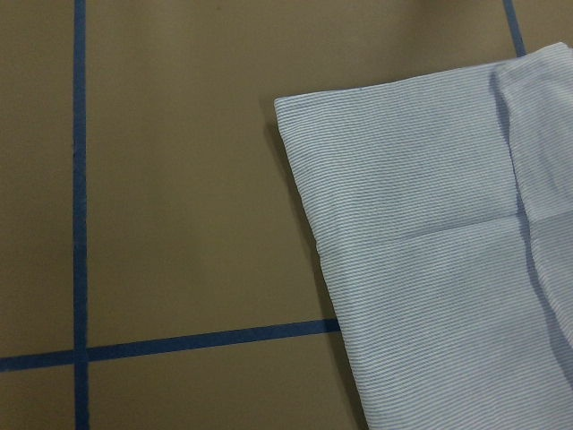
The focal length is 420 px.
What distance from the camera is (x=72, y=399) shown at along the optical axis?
28.6 cm

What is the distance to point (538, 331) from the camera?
31.5cm

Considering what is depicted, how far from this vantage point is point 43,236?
1.011ft

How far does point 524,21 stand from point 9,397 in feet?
1.739

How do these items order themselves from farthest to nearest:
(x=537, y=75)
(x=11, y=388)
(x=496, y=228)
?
(x=537, y=75) > (x=496, y=228) > (x=11, y=388)

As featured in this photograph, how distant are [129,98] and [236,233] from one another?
0.468ft

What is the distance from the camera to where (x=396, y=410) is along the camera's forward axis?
28.6 centimetres

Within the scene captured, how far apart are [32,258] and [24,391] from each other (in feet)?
0.303

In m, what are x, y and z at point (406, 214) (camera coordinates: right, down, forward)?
(0.096, -0.002, 0.337)

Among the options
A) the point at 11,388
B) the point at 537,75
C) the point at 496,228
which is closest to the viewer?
the point at 11,388

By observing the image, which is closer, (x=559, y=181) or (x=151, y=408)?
(x=151, y=408)

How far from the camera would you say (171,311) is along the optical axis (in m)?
0.304

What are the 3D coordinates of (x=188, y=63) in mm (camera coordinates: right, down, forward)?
(-83, -130, 352)

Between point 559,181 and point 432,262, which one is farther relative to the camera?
point 559,181

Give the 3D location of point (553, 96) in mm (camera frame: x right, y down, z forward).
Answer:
(242, -110, 376)

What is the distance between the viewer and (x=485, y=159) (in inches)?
14.11

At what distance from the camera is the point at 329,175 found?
0.337m

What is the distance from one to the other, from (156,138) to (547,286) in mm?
328

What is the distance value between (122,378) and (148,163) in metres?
0.160

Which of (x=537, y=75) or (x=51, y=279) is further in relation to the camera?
(x=537, y=75)

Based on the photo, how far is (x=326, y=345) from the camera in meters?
0.309

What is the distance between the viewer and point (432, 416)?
28.8cm

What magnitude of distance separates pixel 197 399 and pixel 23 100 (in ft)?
0.881
